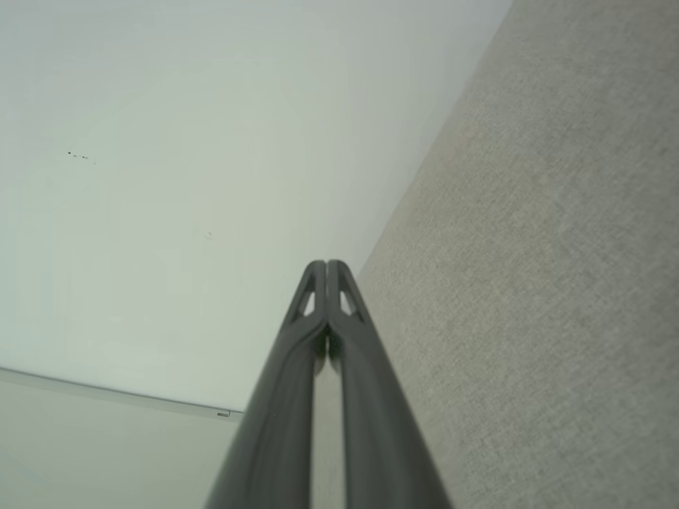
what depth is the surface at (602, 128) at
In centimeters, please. 18 centimeters
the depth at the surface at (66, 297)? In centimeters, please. 76 centimeters
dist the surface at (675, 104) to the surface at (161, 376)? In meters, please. 1.09 meters
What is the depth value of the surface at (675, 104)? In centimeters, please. 15 centimeters
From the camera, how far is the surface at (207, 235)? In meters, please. 0.69 meters
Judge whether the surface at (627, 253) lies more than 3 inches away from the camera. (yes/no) yes
